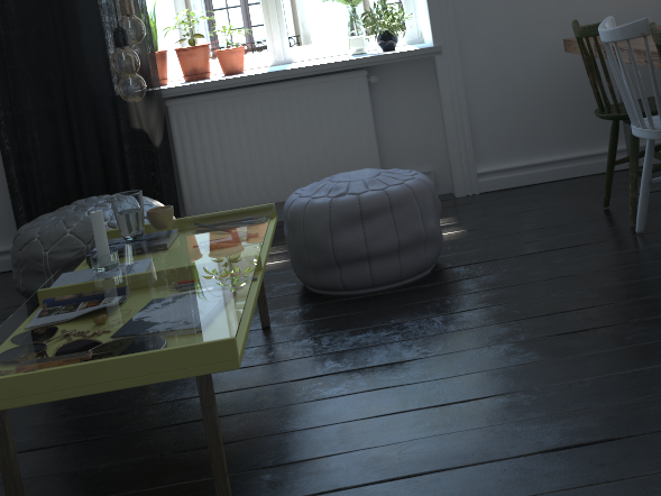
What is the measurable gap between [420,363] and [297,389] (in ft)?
1.15

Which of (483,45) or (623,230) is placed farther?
(483,45)

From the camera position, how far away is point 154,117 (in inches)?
185

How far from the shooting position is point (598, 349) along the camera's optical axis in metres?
2.76

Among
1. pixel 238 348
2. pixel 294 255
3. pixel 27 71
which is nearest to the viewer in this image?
pixel 238 348

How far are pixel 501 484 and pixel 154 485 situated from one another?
0.82 m

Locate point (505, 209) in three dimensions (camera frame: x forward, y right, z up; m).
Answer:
(4.54, 0.80, 0.17)

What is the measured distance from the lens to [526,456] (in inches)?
88.5

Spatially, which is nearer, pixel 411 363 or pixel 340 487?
pixel 340 487

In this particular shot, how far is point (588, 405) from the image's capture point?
2.43 meters

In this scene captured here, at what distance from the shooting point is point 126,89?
267 centimetres

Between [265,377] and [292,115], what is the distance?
2.15 m

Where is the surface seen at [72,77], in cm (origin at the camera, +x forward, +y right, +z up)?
(470, -122, 80)

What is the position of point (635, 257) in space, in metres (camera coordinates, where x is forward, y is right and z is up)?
(3.49, 1.08, -0.04)

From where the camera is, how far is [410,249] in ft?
11.9

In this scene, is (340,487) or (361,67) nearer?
(340,487)

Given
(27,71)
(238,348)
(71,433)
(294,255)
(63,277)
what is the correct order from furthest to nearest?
(63,277)
(27,71)
(294,255)
(71,433)
(238,348)

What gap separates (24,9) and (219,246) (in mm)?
4612

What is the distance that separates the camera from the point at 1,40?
4643 mm

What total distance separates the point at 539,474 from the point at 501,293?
4.10 ft

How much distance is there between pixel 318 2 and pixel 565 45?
55.3 inches

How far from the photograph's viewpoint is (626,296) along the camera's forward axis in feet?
10.2

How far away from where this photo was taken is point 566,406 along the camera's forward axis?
2.45 meters
